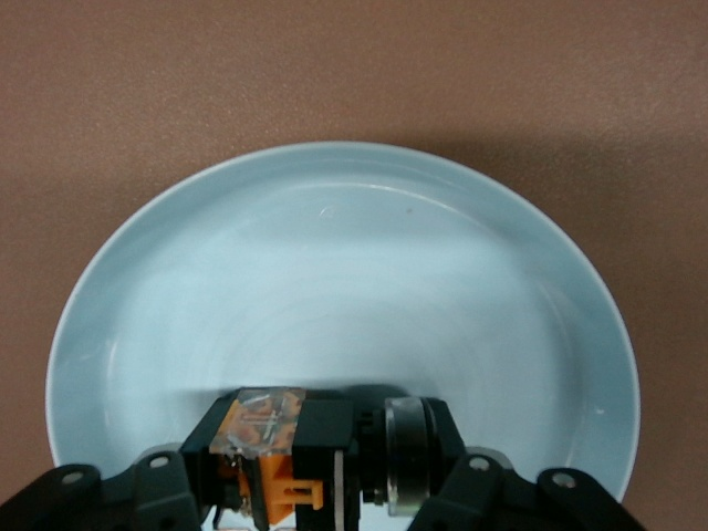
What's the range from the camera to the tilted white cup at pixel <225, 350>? Not found
